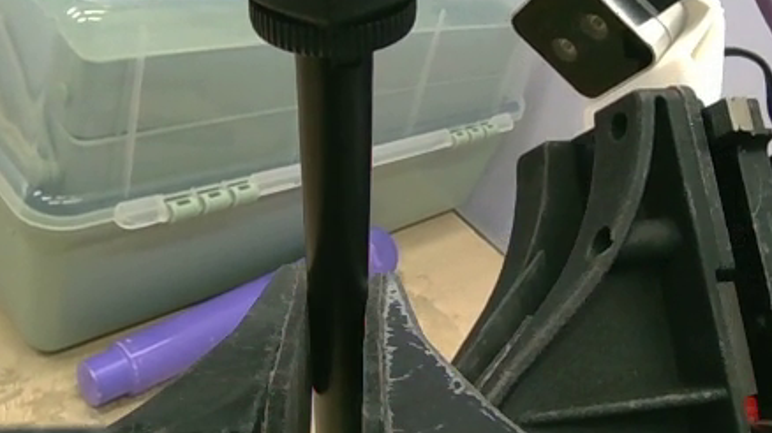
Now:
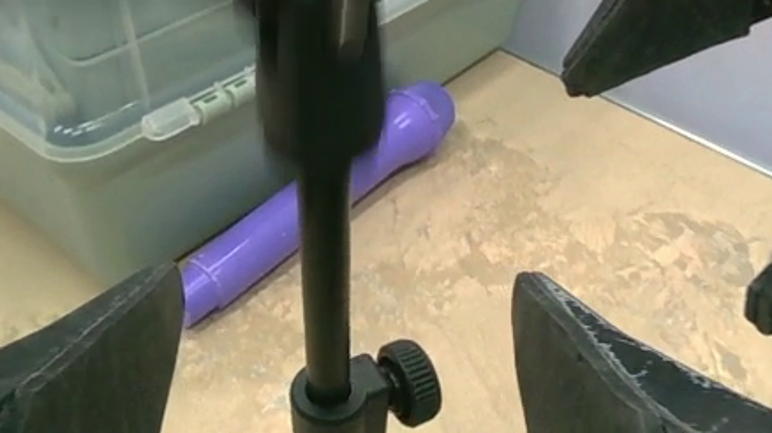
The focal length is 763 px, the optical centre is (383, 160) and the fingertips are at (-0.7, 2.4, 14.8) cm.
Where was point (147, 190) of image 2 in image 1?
[99, 269]
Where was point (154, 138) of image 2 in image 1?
[122, 225]
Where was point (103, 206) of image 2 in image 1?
[54, 273]
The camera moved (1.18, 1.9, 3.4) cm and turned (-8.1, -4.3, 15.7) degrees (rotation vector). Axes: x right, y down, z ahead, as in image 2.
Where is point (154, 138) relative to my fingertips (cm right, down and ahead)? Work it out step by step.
Match in image 1: (122, 225)
Lens distortion: small
Without the rotation = (122, 225) rotated by (8.1, 4.3, -15.7) degrees = (198, 177)
Parallax in x = 198 - 154 = 44 px
Pixels from centre = 198 - 383 = -185 px
Depth = (focal length * move right - pixels from centre * move ahead) / parallax = (763 * 1.18 - (-185) * 3.4) / 44 = (900.34 - (-629)) / 44 = 1529.34 / 44 = 34.8 cm
Right of the camera = (x - centre x) * depth / focal length = (154 - 383) * 34.8 / 763 = -10.4 cm
Down from the camera = (y - centre y) * depth / focal length = (138 - 160) * 34.8 / 763 = -1.0 cm
From the fingertips = (right, down, depth) - fingertips = (-10.4, -1.0, 34.8) - (-0.7, 2.4, 14.8) = (-9.7, -3.4, 20.0) cm
Would closing now pinch that exact spot? no
